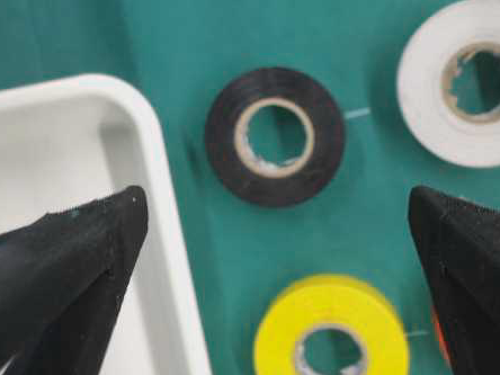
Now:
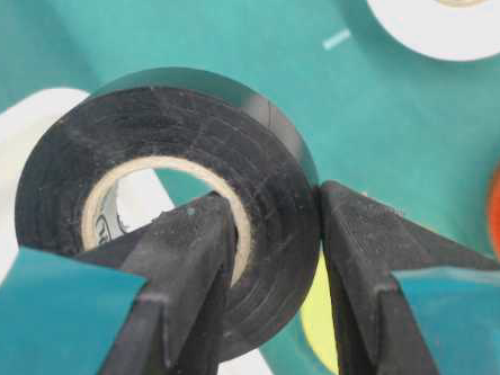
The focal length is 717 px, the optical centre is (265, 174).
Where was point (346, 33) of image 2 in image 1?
[366, 109]
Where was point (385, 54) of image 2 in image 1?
[392, 138]
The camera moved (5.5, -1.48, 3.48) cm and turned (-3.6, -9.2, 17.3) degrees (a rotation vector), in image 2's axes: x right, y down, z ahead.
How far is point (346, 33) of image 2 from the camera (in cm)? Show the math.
Same point in image 1: (366, 109)
Lens distortion: small
Corrected for the turn = (366, 109) rotated by (3.6, 9.2, -17.3) degrees = (455, 15)
Shift in x = 455 − 346 = 109 px
Pixels from centre = 455 − 265 = 190 px
Depth = (focal length × move right − pixels from centre × move ahead) / shift = (717 × 5.5 − 190 × 3.48) / 109 = (3943.5 − 661.2) / 109 = 3282.3 / 109 = 30.1 cm
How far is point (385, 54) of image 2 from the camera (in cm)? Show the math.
Same point in image 1: (392, 138)
Lens distortion: small
Corrected for the turn = (392, 138) rotated by (3.6, 9.2, -17.3) degrees = (490, 35)
Shift in x = 490 − 385 = 105 px
Pixels from centre = 490 − 265 = 225 px
Depth = (focal length × move right − pixels from centre × move ahead) / shift = (717 × 5.5 − 225 × 3.48) / 105 = (3943.5 − 783) / 105 = 3160.5 / 105 = 30.1 cm
